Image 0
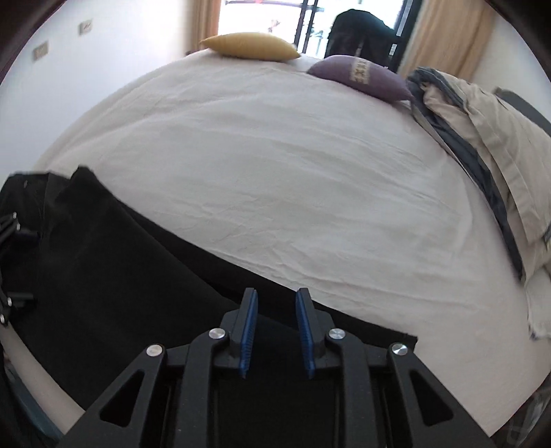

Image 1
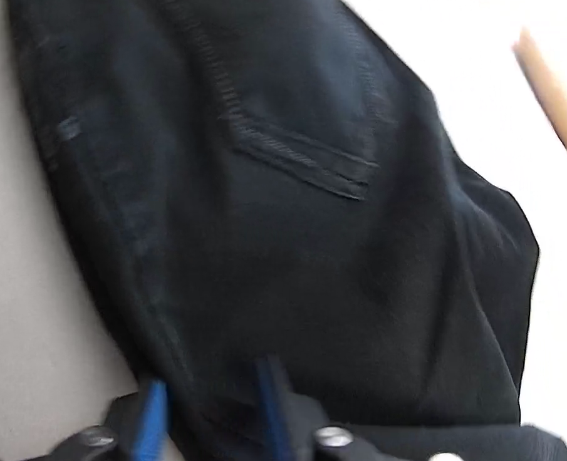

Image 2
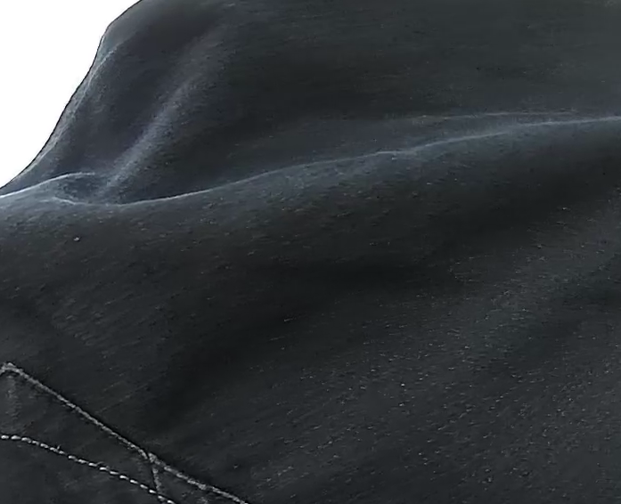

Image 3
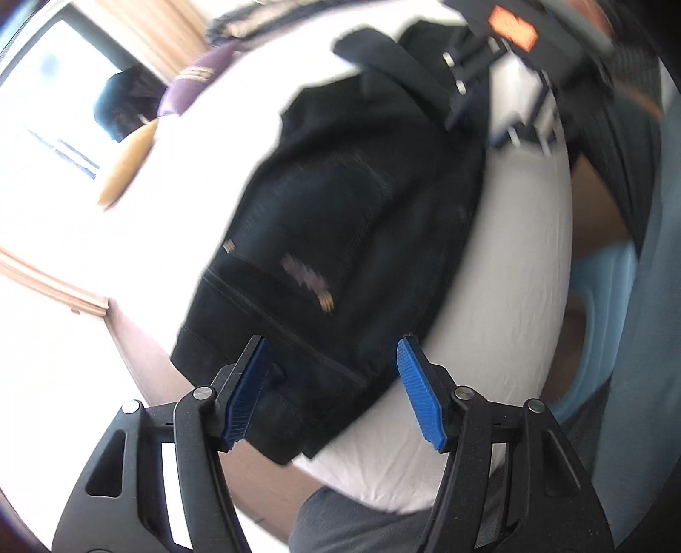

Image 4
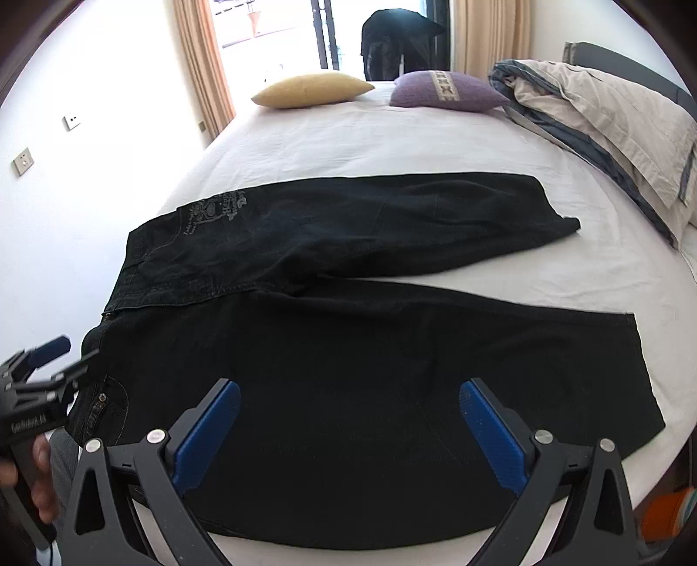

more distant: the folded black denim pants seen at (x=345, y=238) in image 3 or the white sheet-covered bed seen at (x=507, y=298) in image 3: folded black denim pants
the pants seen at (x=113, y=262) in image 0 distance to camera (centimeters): 15.0
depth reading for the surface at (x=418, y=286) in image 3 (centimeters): 18.7
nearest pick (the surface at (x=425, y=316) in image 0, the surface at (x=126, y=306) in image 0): surface at (x=126, y=306) in image 0
